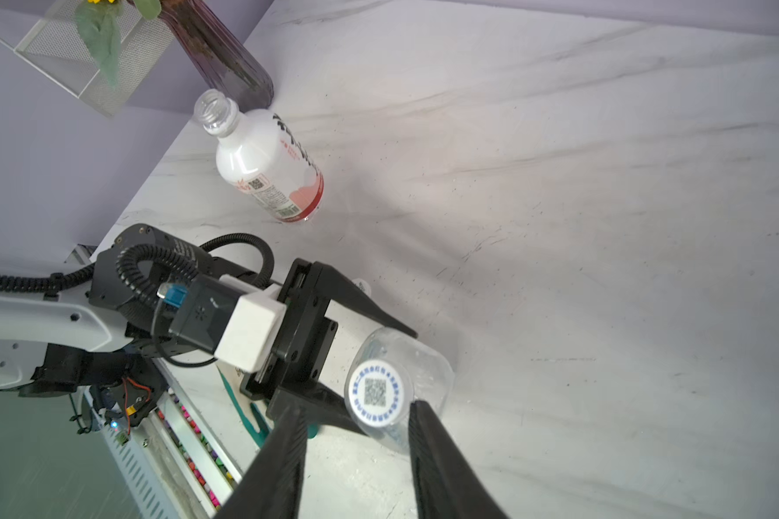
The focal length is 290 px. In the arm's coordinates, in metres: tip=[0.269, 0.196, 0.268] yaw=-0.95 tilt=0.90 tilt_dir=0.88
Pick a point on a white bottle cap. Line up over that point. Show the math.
White bottle cap: at (378, 401)
Going straight down, the gripper lands at: (393, 406)
Offset right in the picture ≈ -0.007 m
Offset up in the picture ≈ 0.002 m
Picture right, in the arm's axes = (cos(yaw), sin(yaw)) = (cos(-0.95), sin(-0.95)) = (0.582, -0.813)
Picture up, in the arm's axes = (-sin(yaw), cos(yaw)) = (0.813, 0.582)
Move = offset right × picture right + offset up × picture up = -0.007 × (0.582, -0.813) + 0.002 × (0.813, 0.582) = (-0.002, 0.007) m
Target = tip + move = (0.269, 0.196) + (-0.002, 0.007) = (0.267, 0.203) m
Length of the move = √((-0.002)² + 0.007²) = 0.007 m
Already lined up (within 0.02 m)? 0.007 < 0.02, so yes
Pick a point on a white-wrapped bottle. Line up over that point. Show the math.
White-wrapped bottle: at (264, 164)
Going straight down, the gripper lands at: (393, 406)
Offset right in the picture ≈ -0.107 m
Offset up in the picture ≈ 0.171 m
Picture right, in the arm's axes = (cos(yaw), sin(yaw)) = (cos(-0.95), sin(-0.95)) = (0.582, -0.813)
Picture up, in the arm's axes = (-sin(yaw), cos(yaw)) = (0.813, 0.582)
Move = offset right × picture right + offset up × picture up = -0.107 × (0.582, -0.813) + 0.171 × (0.813, 0.582) = (0.077, 0.187) m
Target = tip + move = (0.269, 0.196) + (0.077, 0.187) = (0.346, 0.383) m
Length of the move = √(0.077² + 0.187²) = 0.202 m
Already lined up (within 0.02 m)? 0.202 ≥ 0.02, so no
